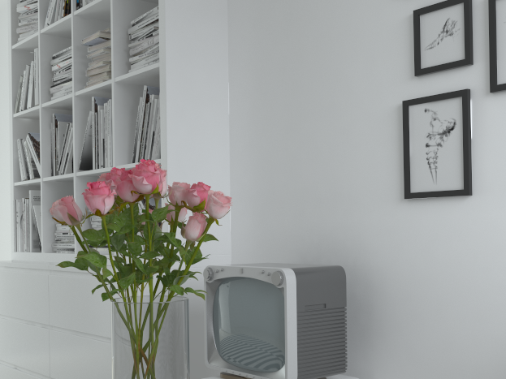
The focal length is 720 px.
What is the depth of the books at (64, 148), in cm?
371.1
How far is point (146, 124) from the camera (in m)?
3.007
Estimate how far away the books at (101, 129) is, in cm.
331.4
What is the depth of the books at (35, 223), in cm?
388.3
